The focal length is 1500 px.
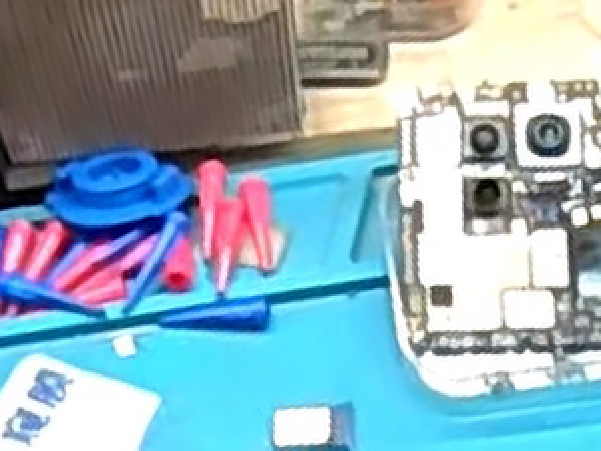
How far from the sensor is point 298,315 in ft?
1.216

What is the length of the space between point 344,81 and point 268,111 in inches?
1.25

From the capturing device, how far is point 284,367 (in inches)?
14.26

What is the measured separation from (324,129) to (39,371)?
10.5 centimetres

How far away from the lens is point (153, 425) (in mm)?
357

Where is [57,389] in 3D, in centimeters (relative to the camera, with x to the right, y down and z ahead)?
(-5.9, 4.0, 36.4)

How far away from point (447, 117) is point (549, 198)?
3.2 centimetres

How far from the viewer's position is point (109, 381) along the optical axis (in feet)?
1.197

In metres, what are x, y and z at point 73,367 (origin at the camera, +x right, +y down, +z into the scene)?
(-0.055, 0.035, 0.368)

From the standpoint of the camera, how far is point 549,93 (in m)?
0.369

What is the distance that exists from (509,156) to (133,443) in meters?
0.114

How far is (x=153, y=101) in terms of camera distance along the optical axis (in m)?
0.390

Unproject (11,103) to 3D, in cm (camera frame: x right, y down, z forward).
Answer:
(-7.4, -3.1, 38.5)

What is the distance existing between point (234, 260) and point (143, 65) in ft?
0.179

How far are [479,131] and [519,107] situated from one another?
0.040 ft

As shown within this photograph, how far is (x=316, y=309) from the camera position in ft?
1.218

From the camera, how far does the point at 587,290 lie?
359 mm

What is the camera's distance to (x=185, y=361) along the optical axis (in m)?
0.366
